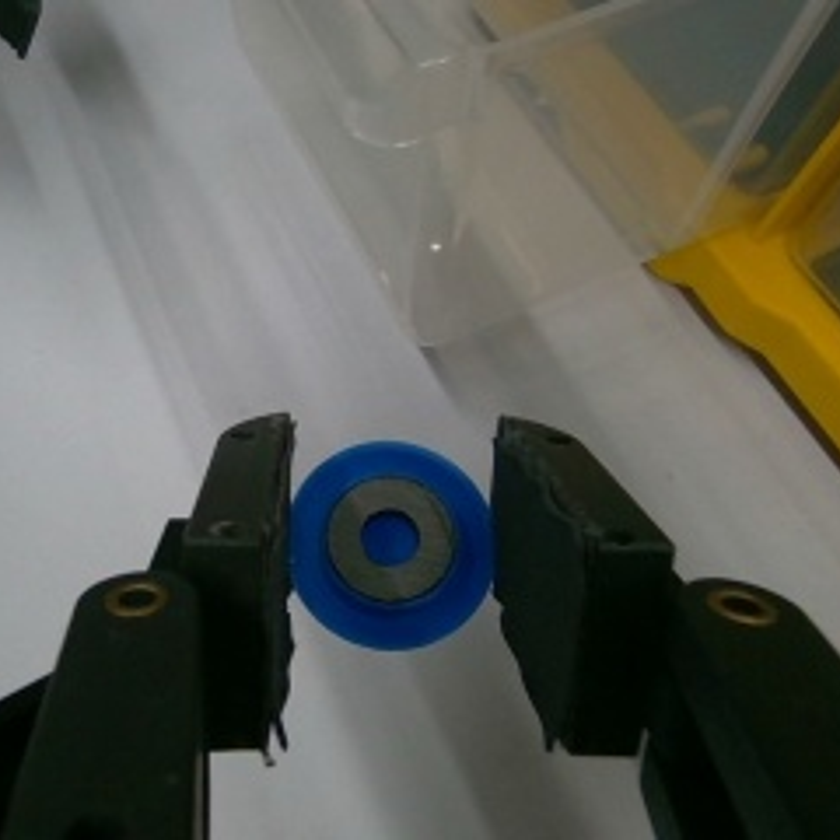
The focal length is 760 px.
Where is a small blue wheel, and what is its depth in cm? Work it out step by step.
Location: (393, 533)
Edge pixels: (392, 442), (392, 649)
Span in pixels = 649 - 442 = 207 px
True span: about 2.3 cm
Depth = focal length * true span / span in pixels = 760 * 2.3 / 207 = 8.4 cm
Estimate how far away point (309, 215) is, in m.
0.22
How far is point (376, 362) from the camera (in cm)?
19.7
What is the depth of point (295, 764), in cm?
15.7
